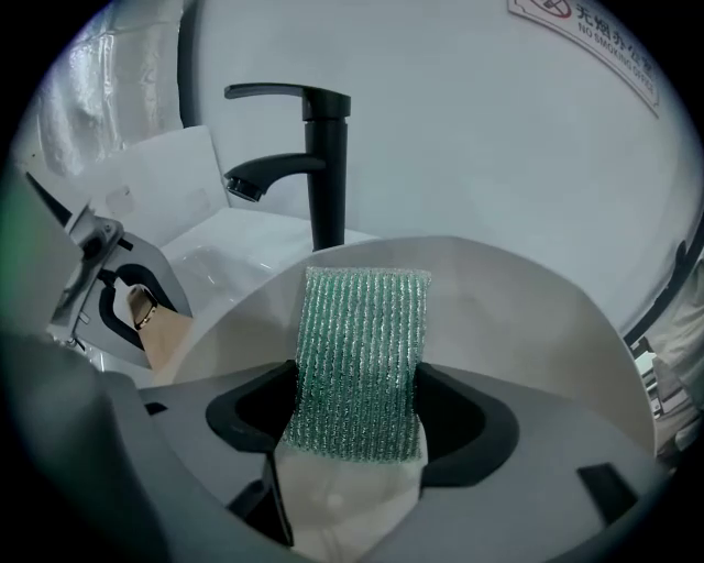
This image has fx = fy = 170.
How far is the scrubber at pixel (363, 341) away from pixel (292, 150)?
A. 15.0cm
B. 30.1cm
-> B
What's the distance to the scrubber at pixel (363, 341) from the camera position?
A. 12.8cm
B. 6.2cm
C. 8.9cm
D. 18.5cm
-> C
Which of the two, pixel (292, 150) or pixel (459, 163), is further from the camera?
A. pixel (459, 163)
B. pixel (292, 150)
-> B
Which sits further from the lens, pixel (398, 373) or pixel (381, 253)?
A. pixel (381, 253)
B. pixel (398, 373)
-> A
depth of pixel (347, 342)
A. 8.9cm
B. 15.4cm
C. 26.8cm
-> A
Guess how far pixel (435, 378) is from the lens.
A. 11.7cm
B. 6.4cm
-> B
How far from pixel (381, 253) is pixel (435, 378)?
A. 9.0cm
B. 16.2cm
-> A
